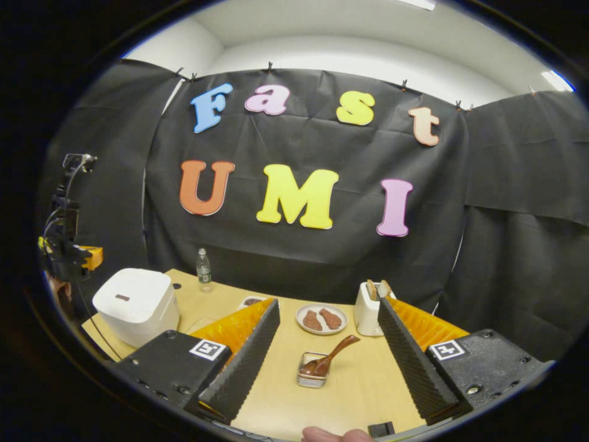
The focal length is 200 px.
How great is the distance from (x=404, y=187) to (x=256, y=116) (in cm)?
88.1

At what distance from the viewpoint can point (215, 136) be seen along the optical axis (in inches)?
36.29

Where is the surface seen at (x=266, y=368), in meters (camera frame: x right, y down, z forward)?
(-0.105, 0.462, 0.401)

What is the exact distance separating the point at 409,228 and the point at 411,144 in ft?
1.690

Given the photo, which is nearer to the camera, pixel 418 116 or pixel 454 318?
pixel 454 318

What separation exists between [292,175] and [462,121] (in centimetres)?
117.5

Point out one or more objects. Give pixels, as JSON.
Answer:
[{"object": "rice cooker", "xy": [136, 304]}, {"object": "chopstick holder", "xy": [311, 374]}]

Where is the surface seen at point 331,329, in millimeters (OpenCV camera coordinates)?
(117, 446, 604)

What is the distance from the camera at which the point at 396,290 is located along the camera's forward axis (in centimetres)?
88.6

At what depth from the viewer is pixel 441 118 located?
794mm

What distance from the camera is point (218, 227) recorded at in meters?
0.943

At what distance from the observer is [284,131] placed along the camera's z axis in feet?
2.959

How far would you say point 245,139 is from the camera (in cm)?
91.3

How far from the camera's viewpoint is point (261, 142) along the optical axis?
2.989ft

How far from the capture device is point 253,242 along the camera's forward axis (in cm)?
93.9

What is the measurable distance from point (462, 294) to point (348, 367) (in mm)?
787
